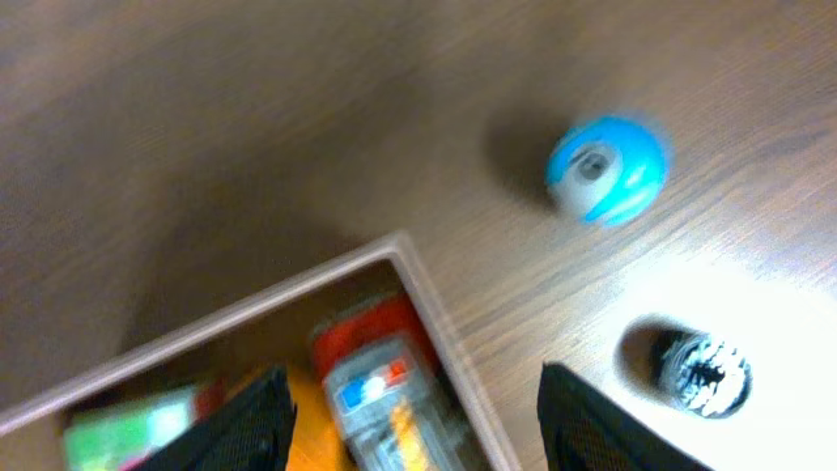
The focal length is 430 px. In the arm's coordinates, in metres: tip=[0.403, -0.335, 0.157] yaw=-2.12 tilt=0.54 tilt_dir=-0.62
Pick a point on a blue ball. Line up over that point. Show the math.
Blue ball: at (608, 161)
Spot straight below the gripper: (408, 327)
Gap right in the picture: about 0.098 m
Gap up in the picture: about 0.081 m
Picture right, in the arm's axes = (cos(yaw), sin(yaw)) = (cos(-2.12), sin(-2.12)) = (-0.522, -0.853)
Picture up, in the arm's axes = (-sin(yaw), cos(yaw)) = (0.853, -0.522)
Move = gap right * picture right + gap up * picture up = 0.098 * (-0.522, -0.853) + 0.081 * (0.853, -0.522) = (0.018, -0.126) m
Target = tip + move = (0.403, -0.335) + (0.018, -0.126) = (0.421, -0.461) m
Length of the move = sqrt(0.018^2 + (-0.126)^2) = 0.127 m
Lined up before the move (within 0.02 m)? 0.127 >= 0.02, so no
